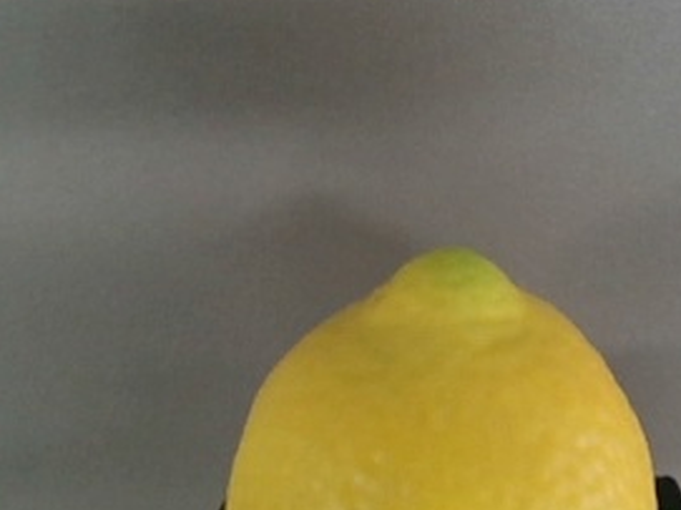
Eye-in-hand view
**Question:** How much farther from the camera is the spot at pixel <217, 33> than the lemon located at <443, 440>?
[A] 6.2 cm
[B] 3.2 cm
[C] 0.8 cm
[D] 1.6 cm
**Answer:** [A]

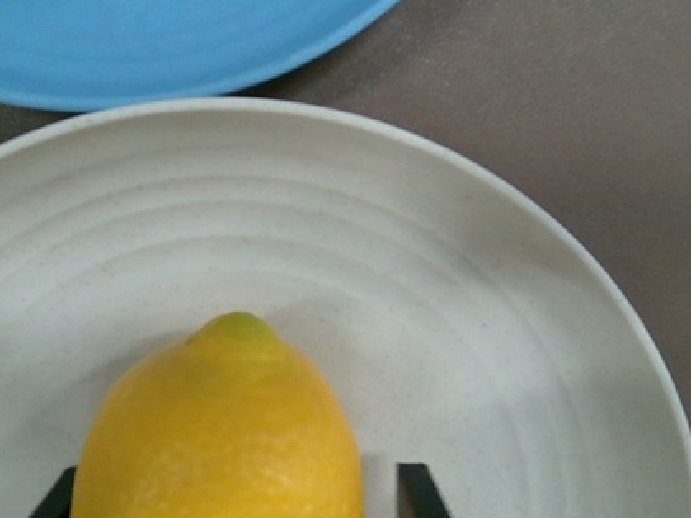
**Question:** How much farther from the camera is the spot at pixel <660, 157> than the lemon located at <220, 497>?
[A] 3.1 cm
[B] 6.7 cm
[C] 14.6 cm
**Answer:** [B]

